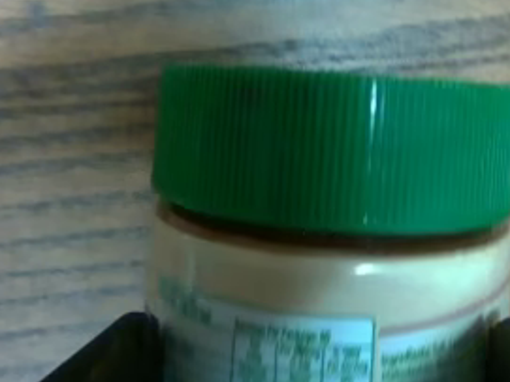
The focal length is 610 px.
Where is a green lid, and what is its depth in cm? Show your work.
Location: (294, 151)
Endpoints: (331, 232), (343, 74)
Span in pixels = √((343 - 331)² + (232 - 74)²) = 158 px
Actual span ≈ 1.8 cm
Depth = focal length × actual span / span in pixels = 610 × 1.8 / 158 = 6.9 cm
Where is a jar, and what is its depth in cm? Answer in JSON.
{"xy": [337, 175], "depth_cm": 7.1}
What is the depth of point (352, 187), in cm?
7.1
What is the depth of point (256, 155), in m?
0.072
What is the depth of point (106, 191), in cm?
14.1
